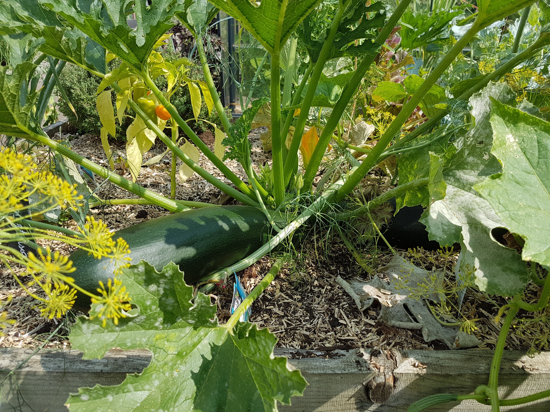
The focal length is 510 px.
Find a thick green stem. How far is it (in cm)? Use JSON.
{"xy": [405, 115], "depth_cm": 86.0}
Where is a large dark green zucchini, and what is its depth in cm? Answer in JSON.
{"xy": [180, 244], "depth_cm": 89.4}
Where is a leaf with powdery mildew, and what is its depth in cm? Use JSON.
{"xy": [474, 206], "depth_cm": 77.0}
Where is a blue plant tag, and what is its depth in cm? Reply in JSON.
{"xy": [239, 299], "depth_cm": 81.4}
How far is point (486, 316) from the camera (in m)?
0.874
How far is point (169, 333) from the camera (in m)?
0.678
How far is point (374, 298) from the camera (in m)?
0.883
